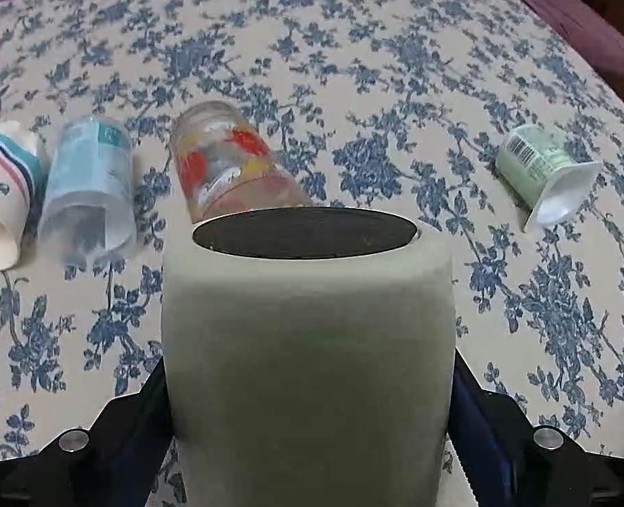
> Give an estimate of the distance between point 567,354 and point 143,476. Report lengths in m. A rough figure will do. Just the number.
0.26
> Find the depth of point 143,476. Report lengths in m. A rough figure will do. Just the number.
0.08
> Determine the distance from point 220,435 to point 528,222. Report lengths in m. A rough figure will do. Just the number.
0.27
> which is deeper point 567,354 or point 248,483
point 567,354
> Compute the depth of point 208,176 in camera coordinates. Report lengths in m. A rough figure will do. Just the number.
0.21
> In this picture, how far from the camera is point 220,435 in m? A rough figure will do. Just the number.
0.08
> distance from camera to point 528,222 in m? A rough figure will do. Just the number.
0.28
